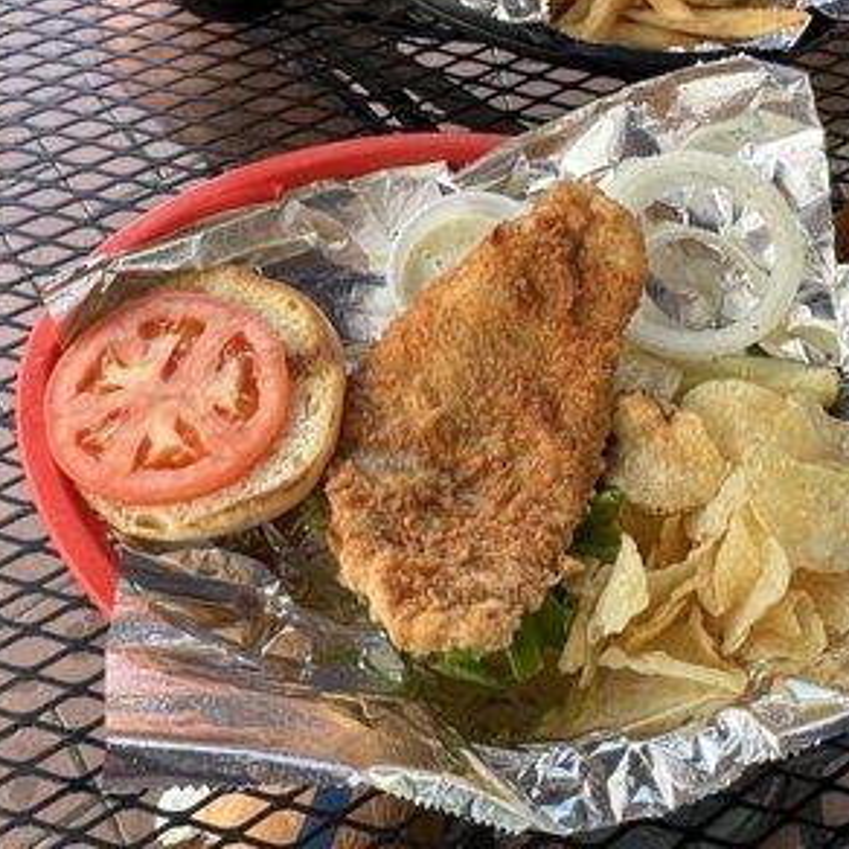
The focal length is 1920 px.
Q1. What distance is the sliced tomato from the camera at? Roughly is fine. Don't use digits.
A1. Twenty-five inches

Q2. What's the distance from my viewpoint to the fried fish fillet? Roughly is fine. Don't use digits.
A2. Twenty-six inches

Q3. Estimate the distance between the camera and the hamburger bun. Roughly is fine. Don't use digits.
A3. Twenty-five inches

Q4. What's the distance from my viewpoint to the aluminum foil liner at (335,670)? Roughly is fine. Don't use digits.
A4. Twenty-four inches

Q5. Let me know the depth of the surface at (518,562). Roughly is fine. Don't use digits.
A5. Twenty-four inches

